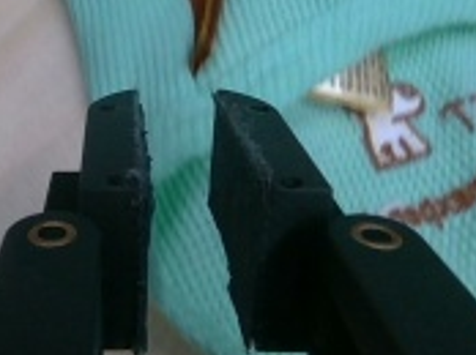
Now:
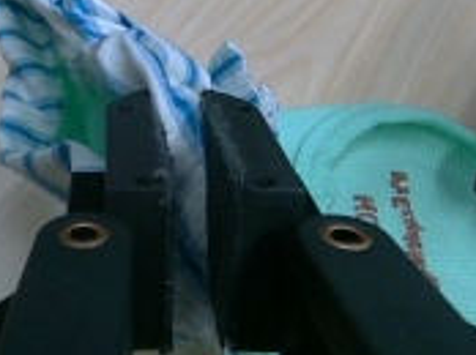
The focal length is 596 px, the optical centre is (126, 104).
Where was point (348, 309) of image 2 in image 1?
on the gripper
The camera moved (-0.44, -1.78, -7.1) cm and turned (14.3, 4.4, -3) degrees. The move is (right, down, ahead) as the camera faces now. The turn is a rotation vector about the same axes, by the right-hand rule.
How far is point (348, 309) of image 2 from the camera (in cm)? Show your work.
In image 1: it moves with the camera, so can't triangulate
Depth by eye ≈ 5.9 cm
